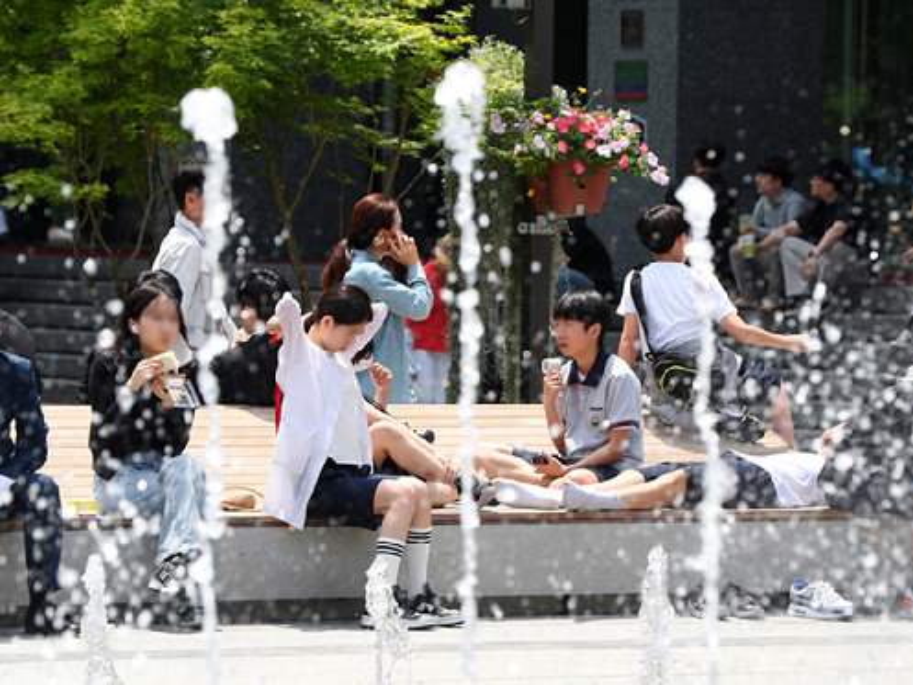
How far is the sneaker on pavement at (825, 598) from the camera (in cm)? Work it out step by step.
Endpoints: (788, 600), (854, 604)
Physical size: about 26.4 cm
Size in pixels = sqrt((854 - 788)^2 + (604 - 600)^2) = 66 px
Focal length: about 3320 px
Distance from the camera = focal length * physical size / size in pixels = 3320 * 26.4 / 66 = 1328.0 cm
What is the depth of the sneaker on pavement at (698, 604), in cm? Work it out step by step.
Endpoints: (683, 605), (729, 608)
Physical size: about 18.4 cm
Size in pixels = sqrt((729 - 683)^2 + (608 - 605)^2) = 46 px
Distance from the camera = focal length * physical size / size in pixels = 3320 * 18.4 / 46 = 1328.0 cm
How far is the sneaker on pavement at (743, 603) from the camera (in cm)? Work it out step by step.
Endpoints: (720, 593), (765, 617)
Physical size: about 20.4 cm
Size in pixels = sqrt((765 - 720)^2 + (617 - 593)^2) = 51 px
Distance from the camera = focal length * physical size / size in pixels = 3320 * 20.4 / 51 = 1328.0 cm
